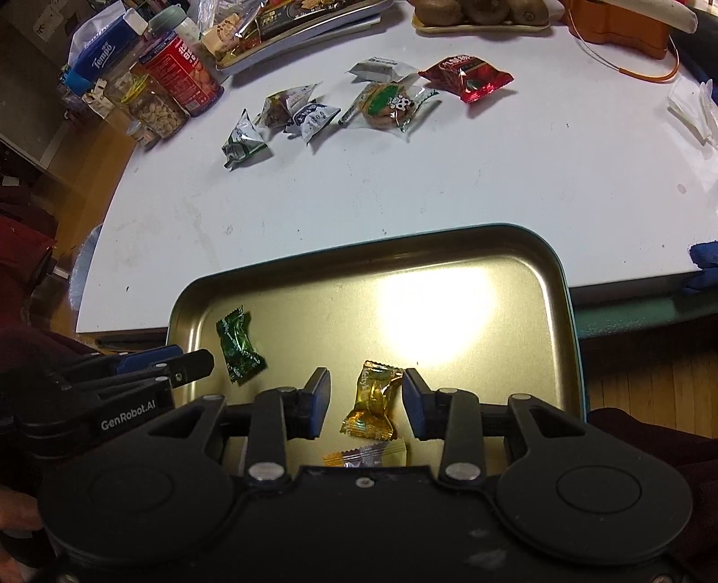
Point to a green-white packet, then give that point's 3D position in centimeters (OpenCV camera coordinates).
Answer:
(244, 141), at (-13.5, -17.3, 32.6)

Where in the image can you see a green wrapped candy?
(237, 347)

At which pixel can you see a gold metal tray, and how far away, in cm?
(448,244), 22.0 cm

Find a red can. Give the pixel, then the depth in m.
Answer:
[181, 74], 0.375 m

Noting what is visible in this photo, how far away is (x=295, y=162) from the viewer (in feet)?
1.065

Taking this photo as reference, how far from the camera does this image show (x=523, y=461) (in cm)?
5.7

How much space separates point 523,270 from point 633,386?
1.861ft

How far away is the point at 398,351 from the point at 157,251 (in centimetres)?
33.6

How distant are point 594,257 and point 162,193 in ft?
1.727

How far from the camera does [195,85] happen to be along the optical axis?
1.330ft

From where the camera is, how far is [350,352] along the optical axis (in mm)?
233

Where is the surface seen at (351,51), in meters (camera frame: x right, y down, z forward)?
(-0.022, -0.341, 0.373)

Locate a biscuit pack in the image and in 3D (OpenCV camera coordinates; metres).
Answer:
[385, 107], at (0.018, -0.180, 0.280)

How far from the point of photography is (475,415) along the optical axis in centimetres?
7.9

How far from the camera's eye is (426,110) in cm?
29.1

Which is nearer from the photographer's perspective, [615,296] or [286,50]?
[615,296]

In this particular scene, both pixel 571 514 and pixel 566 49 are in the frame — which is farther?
pixel 566 49

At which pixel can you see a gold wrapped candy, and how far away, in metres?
(374,401), 0.203 metres

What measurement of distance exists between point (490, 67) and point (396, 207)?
17.5cm

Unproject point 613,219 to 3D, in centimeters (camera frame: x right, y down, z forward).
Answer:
(19.0, -6.0, 20.3)

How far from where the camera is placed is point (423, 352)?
0.216m

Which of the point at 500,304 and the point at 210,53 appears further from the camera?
the point at 210,53

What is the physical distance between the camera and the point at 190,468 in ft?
0.171
